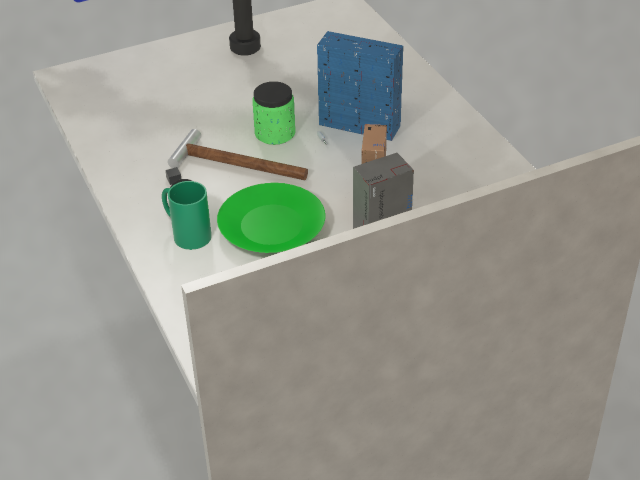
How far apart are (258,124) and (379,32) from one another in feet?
1.718

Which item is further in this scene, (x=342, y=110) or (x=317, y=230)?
(x=342, y=110)

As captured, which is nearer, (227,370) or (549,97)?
(227,370)

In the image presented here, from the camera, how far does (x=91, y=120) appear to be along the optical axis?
7.981ft

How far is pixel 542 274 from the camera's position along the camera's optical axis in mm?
1944

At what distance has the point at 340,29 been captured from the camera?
2702 mm

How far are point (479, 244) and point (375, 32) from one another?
40.11 inches

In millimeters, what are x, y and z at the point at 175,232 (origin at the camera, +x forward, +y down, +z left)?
(2093, -14, 274)

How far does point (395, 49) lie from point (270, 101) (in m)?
0.277

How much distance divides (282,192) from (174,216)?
0.815 feet

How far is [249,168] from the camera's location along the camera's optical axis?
2284 mm

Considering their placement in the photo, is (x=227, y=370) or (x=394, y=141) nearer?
(x=227, y=370)

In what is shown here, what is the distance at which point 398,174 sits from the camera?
2002 mm

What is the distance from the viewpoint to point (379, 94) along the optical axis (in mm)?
2288

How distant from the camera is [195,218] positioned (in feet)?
6.752

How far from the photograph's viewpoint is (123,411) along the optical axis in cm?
266.7

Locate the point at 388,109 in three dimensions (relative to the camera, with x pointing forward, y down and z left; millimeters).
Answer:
(2304, -272, -143)

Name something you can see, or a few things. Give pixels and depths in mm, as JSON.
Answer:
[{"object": "plate", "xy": [271, 217], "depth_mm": 2166}]
